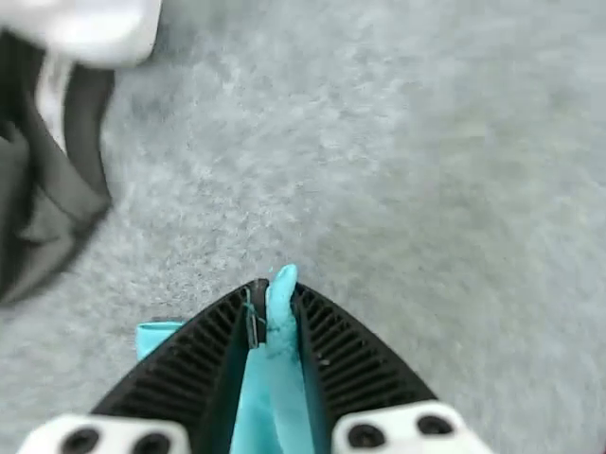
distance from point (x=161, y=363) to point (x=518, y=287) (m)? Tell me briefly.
distance from point (x=161, y=363) to point (x=518, y=287) is roughly 0.217 m
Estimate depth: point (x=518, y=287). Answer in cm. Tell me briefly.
The distance from the camera to point (x=518, y=287) is 24.4 cm.
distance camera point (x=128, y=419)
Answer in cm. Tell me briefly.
From where the picture was taken, point (x=128, y=419) is about 7.8 cm away.
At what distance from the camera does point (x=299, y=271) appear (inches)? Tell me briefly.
The distance from the camera to point (x=299, y=271) is 8.7 in.
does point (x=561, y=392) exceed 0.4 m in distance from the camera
No.
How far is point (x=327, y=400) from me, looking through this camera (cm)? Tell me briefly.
The distance from the camera to point (x=327, y=400) is 8.5 cm.
